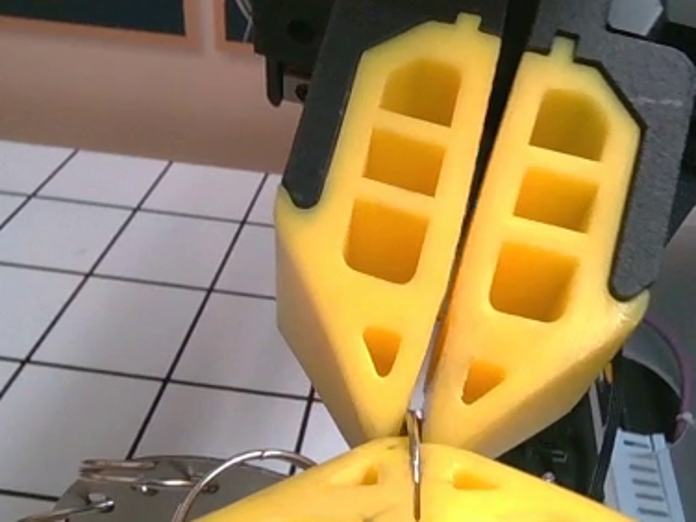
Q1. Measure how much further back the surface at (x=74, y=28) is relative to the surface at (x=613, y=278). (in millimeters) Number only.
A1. 667

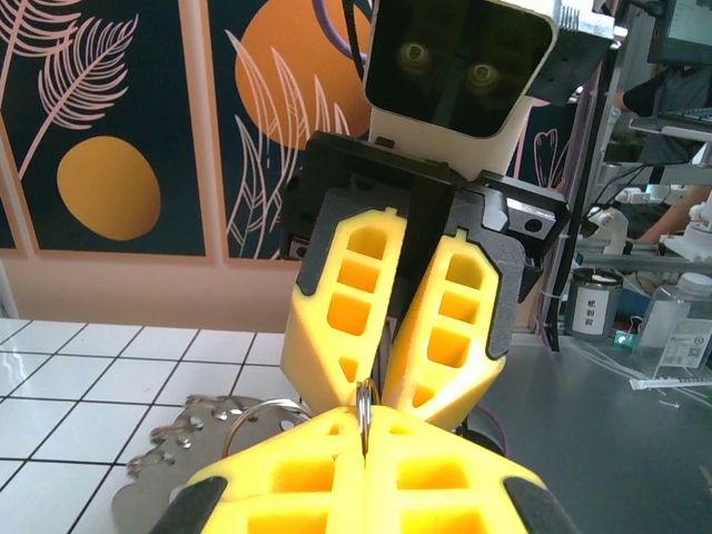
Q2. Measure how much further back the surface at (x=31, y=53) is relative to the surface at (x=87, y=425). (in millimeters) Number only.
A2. 113

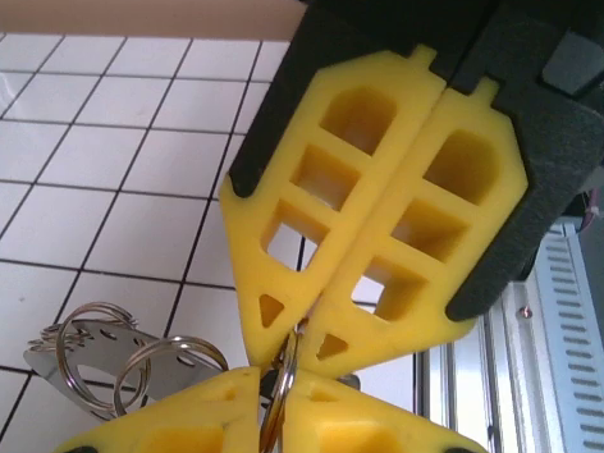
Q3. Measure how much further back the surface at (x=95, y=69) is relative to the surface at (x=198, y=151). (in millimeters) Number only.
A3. 107

